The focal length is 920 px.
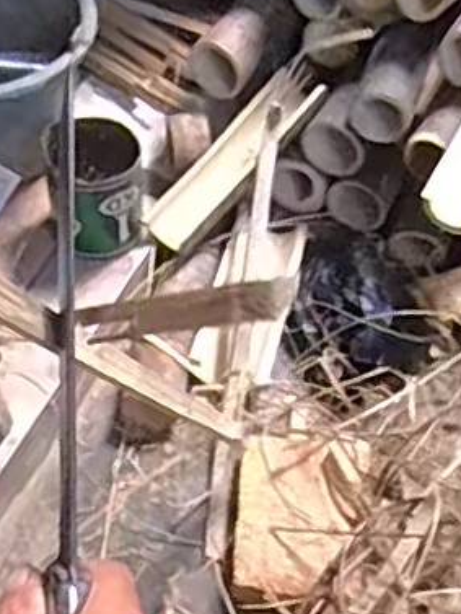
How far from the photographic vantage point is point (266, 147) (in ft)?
3.265

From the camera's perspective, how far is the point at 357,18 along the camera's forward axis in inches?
40.11

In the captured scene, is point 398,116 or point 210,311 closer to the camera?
point 210,311

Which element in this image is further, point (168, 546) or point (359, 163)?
point (359, 163)

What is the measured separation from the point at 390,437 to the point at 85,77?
1.923 ft

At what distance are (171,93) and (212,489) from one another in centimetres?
51.5

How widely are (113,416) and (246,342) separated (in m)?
0.157

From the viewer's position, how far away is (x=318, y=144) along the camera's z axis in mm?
1024

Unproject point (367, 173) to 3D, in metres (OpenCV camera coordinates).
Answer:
(0.152, -0.147, 1.036)

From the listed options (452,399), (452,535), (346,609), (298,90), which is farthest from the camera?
(298,90)

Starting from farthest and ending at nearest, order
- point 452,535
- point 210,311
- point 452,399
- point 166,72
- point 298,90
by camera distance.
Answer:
point 166,72
point 298,90
point 452,399
point 452,535
point 210,311

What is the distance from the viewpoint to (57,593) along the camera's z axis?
36.5cm

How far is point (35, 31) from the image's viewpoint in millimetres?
1112

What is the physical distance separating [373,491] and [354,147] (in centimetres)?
39.5

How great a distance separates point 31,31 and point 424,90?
1.517ft

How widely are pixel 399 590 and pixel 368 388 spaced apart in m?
0.225

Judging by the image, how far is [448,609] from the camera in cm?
79.8

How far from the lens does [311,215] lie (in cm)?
106.3

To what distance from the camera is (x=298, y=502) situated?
2.778 ft

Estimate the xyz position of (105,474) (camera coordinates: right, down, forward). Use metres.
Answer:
(-0.122, 0.164, 0.892)

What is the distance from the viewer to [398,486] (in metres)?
0.837

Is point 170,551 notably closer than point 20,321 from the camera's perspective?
No

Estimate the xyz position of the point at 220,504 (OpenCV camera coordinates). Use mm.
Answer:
(-9, 188, 870)
